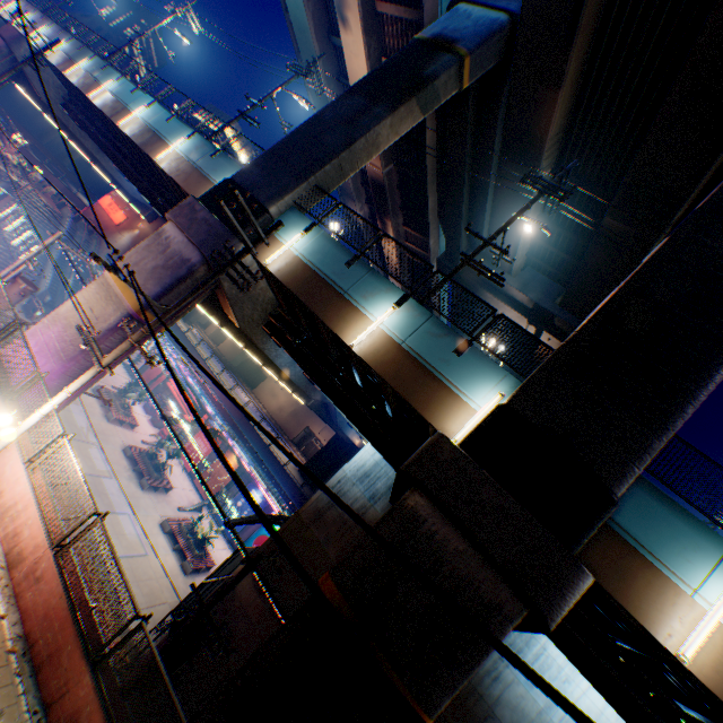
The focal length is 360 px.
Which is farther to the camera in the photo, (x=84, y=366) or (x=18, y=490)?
(x=84, y=366)

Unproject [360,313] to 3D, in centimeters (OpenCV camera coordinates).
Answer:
(-2, -156, 1176)

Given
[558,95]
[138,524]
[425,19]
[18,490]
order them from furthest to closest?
[138,524] → [425,19] → [558,95] → [18,490]

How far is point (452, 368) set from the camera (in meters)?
10.3

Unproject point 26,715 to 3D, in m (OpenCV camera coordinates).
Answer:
(-5.97, 6.31, 6.45)

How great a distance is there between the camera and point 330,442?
4147 cm

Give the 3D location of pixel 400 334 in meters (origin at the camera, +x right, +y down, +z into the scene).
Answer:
(1.20, -0.82, 11.10)

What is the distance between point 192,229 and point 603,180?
20171 millimetres

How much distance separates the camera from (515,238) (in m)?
24.3

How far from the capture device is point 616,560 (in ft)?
25.6

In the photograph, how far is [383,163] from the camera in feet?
92.8

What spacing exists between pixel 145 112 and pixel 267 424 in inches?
1436

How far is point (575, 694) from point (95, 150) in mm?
50306

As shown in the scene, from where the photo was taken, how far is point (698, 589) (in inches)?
289

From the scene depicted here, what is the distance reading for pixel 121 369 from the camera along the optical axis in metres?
38.3

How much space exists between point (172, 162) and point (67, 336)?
9990 mm

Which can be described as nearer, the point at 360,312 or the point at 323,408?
the point at 360,312

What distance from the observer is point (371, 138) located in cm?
1491

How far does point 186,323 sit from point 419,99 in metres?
48.2

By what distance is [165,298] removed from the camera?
1312 cm

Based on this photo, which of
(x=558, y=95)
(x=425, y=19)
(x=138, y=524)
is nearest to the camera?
(x=558, y=95)

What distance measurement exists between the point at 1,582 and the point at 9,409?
4477 millimetres

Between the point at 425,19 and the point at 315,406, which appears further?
the point at 315,406
